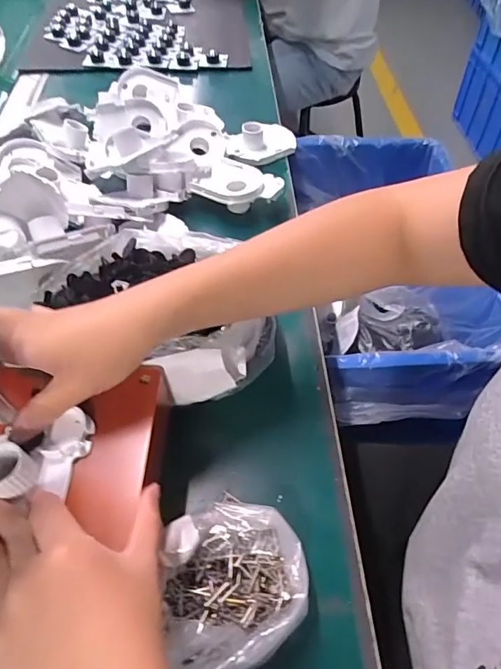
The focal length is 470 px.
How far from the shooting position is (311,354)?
0.439 metres

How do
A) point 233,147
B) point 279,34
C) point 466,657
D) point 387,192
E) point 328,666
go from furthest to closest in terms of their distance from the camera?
point 279,34, point 233,147, point 387,192, point 328,666, point 466,657

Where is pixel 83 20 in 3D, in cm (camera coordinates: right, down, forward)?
(-27.4, -51.9, 82.9)

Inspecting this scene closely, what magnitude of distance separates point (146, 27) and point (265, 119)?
248mm

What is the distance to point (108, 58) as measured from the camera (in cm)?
76.8

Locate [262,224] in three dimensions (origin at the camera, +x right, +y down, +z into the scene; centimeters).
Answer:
(1.6, -12.8, 56.4)

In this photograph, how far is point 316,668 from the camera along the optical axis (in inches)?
11.27

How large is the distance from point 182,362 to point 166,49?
0.644 meters

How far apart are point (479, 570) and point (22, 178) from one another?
44.6 centimetres

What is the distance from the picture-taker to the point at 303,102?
4.091ft

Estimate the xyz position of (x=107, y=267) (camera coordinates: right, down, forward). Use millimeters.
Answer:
(-124, -57, 426)

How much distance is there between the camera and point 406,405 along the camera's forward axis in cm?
63.8

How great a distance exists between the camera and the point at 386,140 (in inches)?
35.94

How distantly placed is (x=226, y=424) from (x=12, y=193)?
269 millimetres

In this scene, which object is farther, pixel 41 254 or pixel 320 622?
pixel 41 254

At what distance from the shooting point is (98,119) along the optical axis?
59.1 centimetres

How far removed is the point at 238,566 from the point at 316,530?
0.065 meters

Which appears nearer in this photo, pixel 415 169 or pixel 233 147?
pixel 233 147

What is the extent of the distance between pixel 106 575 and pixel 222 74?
0.760 m

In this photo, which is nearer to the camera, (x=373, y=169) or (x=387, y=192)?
(x=387, y=192)

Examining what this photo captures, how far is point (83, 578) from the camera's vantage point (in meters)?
0.213

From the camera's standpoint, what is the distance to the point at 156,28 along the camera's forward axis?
0.828 metres

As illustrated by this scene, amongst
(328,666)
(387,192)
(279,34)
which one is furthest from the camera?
(279,34)
